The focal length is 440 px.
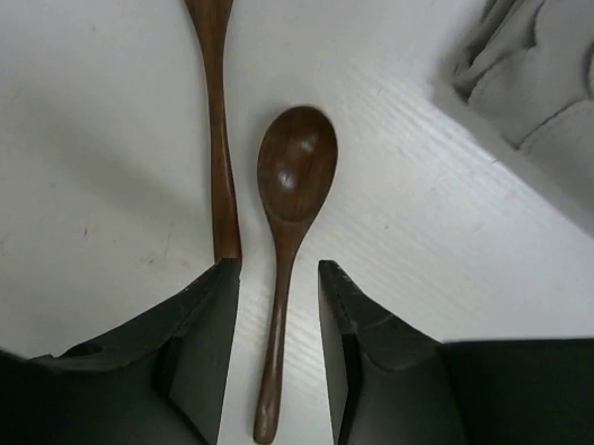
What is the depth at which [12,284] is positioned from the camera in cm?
19.2

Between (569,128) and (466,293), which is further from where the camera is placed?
(466,293)

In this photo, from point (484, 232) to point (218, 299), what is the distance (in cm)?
14.4

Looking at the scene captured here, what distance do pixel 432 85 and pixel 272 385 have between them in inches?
6.14

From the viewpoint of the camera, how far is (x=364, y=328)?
0.09 metres

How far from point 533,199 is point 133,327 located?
18.9cm

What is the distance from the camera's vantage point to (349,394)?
0.08m

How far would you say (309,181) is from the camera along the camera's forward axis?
176 mm

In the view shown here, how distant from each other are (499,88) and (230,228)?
12.0cm

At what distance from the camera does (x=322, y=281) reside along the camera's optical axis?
13.3 centimetres

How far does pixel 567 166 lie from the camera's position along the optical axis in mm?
180

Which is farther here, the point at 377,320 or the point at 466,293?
the point at 466,293

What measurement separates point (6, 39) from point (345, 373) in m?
0.18

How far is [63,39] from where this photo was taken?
173mm

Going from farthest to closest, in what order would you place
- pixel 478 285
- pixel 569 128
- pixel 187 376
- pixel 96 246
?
pixel 478 285, pixel 96 246, pixel 569 128, pixel 187 376

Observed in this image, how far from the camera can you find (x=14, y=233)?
0.19 metres

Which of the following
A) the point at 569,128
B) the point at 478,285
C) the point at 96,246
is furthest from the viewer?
the point at 478,285

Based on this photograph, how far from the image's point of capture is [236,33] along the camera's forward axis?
0.583 feet

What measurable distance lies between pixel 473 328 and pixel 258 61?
163mm

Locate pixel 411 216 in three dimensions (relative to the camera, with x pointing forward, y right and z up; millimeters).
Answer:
(202, 53, 3)

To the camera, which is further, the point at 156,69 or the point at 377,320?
the point at 156,69

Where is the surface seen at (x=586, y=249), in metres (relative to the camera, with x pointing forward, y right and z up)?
(0.215, 0.144, -0.013)

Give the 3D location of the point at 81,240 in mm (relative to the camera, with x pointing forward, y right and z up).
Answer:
(190, -93, -8)
